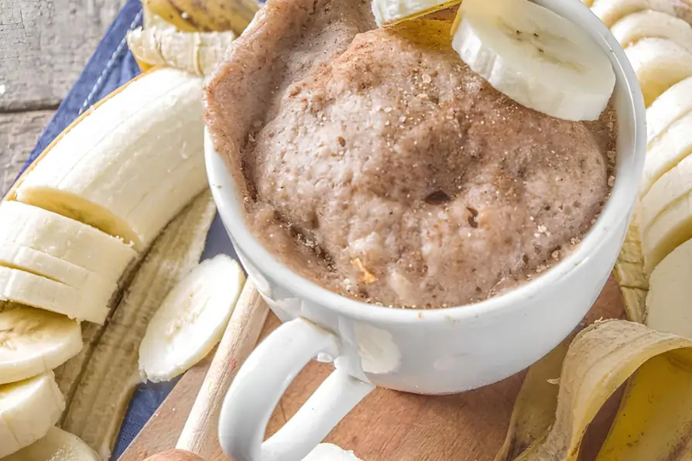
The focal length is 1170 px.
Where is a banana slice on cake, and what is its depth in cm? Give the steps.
Pixel: (533, 55)
Edges: (459, 12), (608, 100)
Span in pixels = √((608 - 459)² + (100 - 12)²) = 173 px
Physical span ≈ 3.3 cm
Depth = focal length × physical span / span in pixels = 1170 × 3.3 / 173 = 22.3 cm
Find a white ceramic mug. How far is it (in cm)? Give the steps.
Pixel: (414, 332)
Edges: (221, 443), (641, 124)
Span in pixels = √((641 - 221)² + (443 - 124)²) = 527 px
Physical span ≈ 9.9 cm
Depth = focal length × physical span / span in pixels = 1170 × 9.9 / 527 = 22.0 cm
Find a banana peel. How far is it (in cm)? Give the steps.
Pixel: (128, 331)
Edges: (78, 435), (204, 191)
Span in pixels = √((204 - 78)² + (435 - 191)²) = 275 px
Physical span ≈ 7.1 cm
Depth = focal length × physical span / span in pixels = 1170 × 7.1 / 275 = 30.2 cm
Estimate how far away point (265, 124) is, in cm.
23.0
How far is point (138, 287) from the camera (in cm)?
30.7
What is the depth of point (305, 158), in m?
0.222
